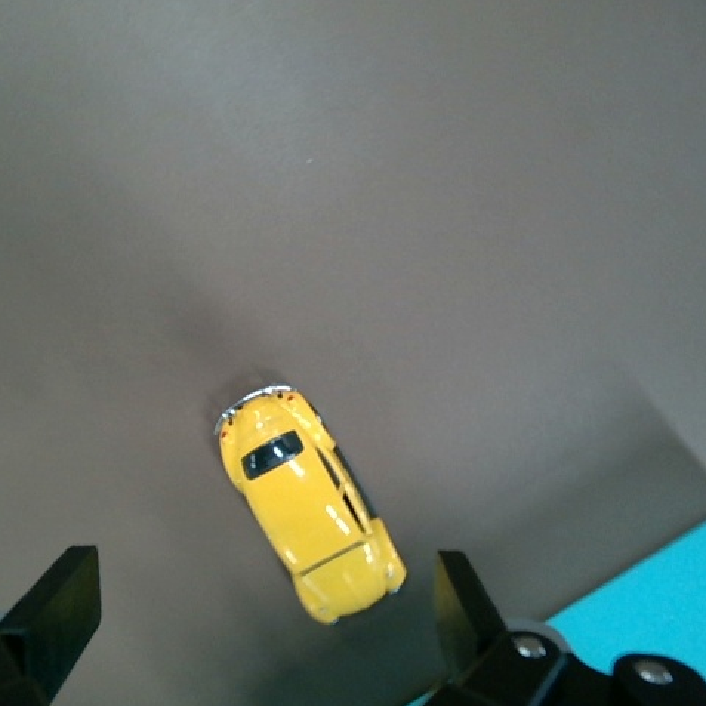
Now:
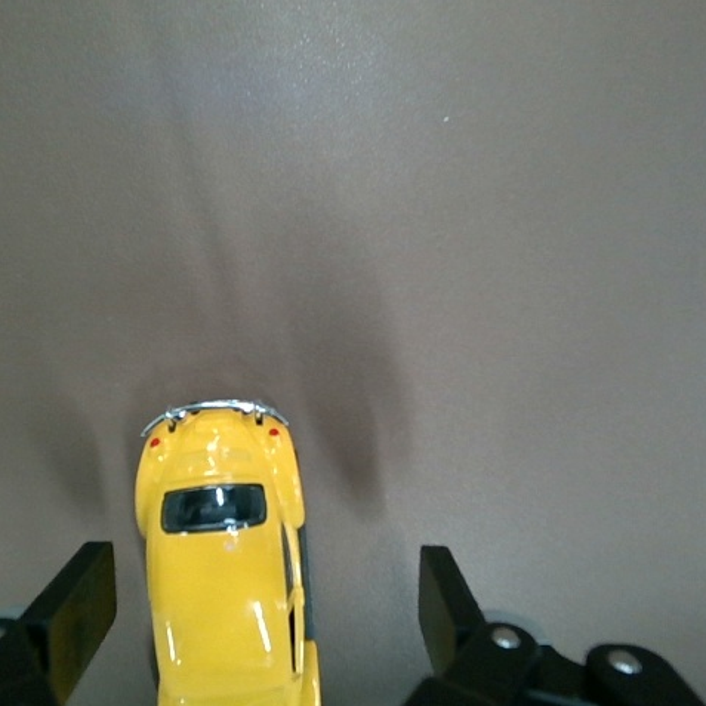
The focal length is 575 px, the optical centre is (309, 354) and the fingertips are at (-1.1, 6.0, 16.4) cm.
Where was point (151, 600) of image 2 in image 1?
[258, 519]
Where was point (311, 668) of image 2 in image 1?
[380, 531]
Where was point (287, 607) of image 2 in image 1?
[340, 494]
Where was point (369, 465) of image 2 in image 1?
[363, 395]
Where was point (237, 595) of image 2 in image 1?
[306, 498]
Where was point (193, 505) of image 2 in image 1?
[259, 458]
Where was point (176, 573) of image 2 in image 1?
[266, 500]
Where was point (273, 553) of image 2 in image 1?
[317, 467]
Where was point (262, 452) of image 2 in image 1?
[288, 412]
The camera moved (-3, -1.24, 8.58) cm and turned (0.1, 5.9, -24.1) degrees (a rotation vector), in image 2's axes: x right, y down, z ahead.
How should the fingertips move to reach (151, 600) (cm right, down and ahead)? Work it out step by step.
Match in image 1: (258, 519)
Lens distortion: small
Without the rotation = (258, 519) rotated by (-0.1, -5.9, 24.1) degrees = (134, 475)
Disparity in y = 475 − 600 = -125 px
Pixels from centre = 475 − 354 = 121 px
Depth = (focal length × move down − pixels from centre × move ahead) ÷ disparity = (575 × (-1.24) − 121 × 8.58) ÷ (-125) = (-713 − 1038.18) ÷ (-125) = -1751.18 ÷ (-125) = 14.0 cm
Right of the camera = (x − centre x) × depth ÷ focal length = (151 − 309) × 14.0 ÷ 575 = -3.8 cm
Down from the camera = (y − centre y) × depth ÷ focal length = (600 − 354) × 14.0 ÷ 575 = 6.0 cm
From the fingertips = (right, down, depth) − fingertips = (-3.8, 6.0, 14.0) − (-1.1, 6.0, 16.4) = (-2.7, 0.0, -2.4) cm
If I closed now, would that point be between the fingertips? maybe
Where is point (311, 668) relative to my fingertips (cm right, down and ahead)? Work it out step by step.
Match in image 1: (380, 531)
Lens distortion: small
Without the rotation = (380, 531) rotated by (-0.1, -5.9, 24.1) degrees = (244, 533)
Disparity in y = 533 − 668 = -135 px
Pixels from centre = 533 − 354 = 179 px
Depth = (focal length × move down − pixels from centre × move ahead) ÷ disparity = (575 × (-1.24) − 179 × 8.58) ÷ (-135) = (-713 − 1535.82) ÷ (-135) = -2248.82 ÷ (-135) = 16.7 cm
Right of the camera = (x − centre x) × depth ÷ focal length = (311 − 309) × 16.7 ÷ 575 = 0.1 cm
Down from the camera = (y − centre y) × depth ÷ focal length = (668 − 354) × 16.7 ÷ 575 = 9.1 cm
From the fingertips = (right, down, depth) − fingertips = (0.1, 9.1, 16.7) − (-1.1, 6.0, 16.4) = (1.2, 3.1, 0.3) cm
If I closed now, would that point be between the fingertips? no
